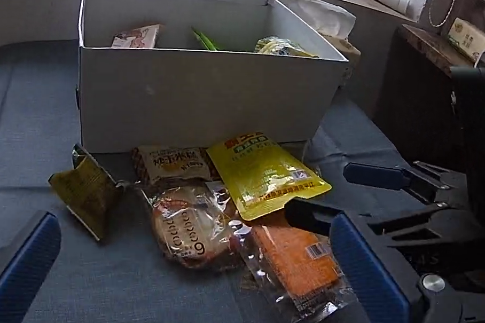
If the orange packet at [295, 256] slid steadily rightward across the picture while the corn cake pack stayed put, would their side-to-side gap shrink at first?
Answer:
no
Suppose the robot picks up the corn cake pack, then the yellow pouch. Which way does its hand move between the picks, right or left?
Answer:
right
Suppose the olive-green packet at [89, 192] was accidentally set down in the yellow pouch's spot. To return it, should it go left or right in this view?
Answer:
left
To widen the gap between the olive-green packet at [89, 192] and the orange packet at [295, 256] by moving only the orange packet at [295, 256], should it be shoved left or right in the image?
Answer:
right
